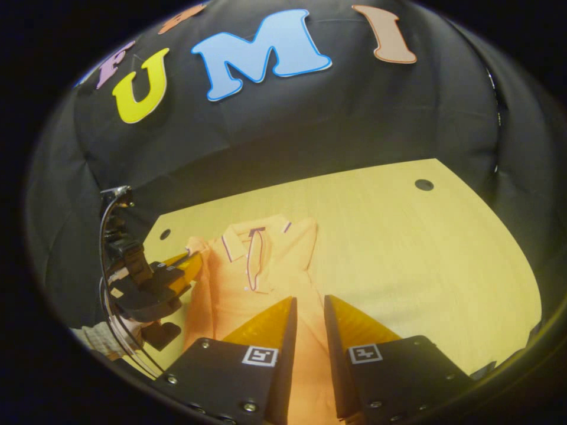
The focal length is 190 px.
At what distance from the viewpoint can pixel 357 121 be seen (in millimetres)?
471

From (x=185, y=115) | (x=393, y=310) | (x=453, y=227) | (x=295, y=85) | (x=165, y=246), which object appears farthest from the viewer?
(x=165, y=246)

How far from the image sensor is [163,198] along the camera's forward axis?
0.713 meters

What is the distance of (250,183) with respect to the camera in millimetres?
650

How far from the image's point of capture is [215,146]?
549 millimetres

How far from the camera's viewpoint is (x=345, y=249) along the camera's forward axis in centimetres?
35.2

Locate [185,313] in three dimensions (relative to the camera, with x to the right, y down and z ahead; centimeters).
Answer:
(-22.7, 24.6, 32.2)

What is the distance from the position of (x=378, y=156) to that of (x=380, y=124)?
0.125 m

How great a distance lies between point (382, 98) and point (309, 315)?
63.2 cm

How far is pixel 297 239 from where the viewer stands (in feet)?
1.289

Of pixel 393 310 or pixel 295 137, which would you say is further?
pixel 295 137

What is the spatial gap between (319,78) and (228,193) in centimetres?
53.0

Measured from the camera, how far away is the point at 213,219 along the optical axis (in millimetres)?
598

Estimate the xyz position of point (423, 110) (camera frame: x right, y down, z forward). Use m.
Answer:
(0.421, -0.378, 0.392)

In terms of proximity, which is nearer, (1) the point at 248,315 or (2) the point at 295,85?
(1) the point at 248,315

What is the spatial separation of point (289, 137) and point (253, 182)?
0.722 feet

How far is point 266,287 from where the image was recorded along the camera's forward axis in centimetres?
32.4

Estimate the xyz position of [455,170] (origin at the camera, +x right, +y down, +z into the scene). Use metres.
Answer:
(0.650, -0.196, 0.488)

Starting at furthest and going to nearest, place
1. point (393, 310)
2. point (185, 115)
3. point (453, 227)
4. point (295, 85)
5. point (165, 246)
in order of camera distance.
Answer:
point (165, 246), point (185, 115), point (295, 85), point (453, 227), point (393, 310)

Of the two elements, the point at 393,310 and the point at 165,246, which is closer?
the point at 393,310

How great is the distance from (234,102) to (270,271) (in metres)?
0.511

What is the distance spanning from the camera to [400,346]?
0.179 ft

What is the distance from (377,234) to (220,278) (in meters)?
0.353
